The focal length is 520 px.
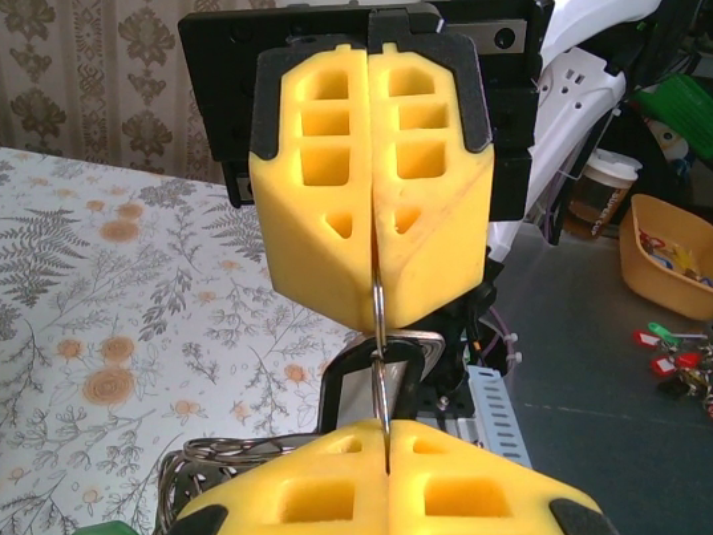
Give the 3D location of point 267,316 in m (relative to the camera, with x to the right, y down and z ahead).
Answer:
(-0.094, 0.052, 0.556)

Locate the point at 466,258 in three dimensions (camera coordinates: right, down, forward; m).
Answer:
(0.023, -0.002, 0.105)

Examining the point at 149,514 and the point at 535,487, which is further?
the point at 149,514

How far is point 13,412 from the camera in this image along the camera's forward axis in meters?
0.416

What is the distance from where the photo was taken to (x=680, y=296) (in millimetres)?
711

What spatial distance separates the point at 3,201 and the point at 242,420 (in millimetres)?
392

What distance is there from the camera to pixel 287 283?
11.0 centimetres

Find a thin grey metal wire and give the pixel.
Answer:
(380, 361)

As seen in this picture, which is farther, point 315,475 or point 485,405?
point 485,405

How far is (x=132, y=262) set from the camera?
0.570 m

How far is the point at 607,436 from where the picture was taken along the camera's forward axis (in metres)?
0.536

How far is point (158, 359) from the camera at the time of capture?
0.484m

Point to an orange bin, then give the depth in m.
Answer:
[681, 255], 0.863 m

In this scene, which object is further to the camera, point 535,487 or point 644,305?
point 644,305

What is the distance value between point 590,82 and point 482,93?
372mm

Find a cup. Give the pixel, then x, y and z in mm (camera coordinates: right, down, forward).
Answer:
(595, 195), at (380, -114, 802)

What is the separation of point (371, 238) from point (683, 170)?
1434mm

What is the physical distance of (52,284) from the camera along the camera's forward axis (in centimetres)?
52.3

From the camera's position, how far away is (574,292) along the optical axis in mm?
722

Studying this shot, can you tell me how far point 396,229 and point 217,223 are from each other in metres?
0.592
